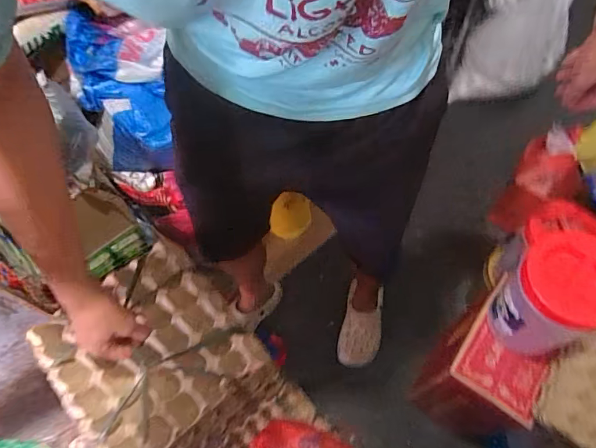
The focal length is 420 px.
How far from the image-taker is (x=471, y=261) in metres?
1.301

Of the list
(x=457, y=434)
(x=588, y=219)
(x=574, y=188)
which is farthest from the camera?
(x=574, y=188)

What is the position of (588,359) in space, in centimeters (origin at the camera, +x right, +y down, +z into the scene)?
(54.8, 25.7, 75.8)

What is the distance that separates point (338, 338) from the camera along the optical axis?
3.901ft

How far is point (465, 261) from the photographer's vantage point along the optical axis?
131.1cm

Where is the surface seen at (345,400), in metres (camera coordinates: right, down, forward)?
(0.134, 0.495, 1.118)

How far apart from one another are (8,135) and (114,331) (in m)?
0.252

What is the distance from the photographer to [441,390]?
3.681ft

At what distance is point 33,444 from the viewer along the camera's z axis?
1.049 m

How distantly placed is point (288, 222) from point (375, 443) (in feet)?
2.252

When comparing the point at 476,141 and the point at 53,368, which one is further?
the point at 476,141

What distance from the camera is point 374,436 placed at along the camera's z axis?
42.37 inches

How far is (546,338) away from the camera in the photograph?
0.795 metres

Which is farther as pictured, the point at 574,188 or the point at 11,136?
the point at 574,188

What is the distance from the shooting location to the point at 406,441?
105.8 centimetres

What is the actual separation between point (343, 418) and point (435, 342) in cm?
35.5

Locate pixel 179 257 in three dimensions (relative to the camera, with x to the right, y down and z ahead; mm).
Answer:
(-205, 61, 721)

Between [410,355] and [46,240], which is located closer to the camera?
[46,240]

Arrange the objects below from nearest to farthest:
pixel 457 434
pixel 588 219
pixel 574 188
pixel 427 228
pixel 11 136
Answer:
1. pixel 11 136
2. pixel 588 219
3. pixel 457 434
4. pixel 574 188
5. pixel 427 228

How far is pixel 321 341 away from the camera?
122.6 centimetres

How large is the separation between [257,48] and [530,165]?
1.116 m

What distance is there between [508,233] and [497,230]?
0.038m

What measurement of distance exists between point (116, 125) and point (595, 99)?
837 millimetres
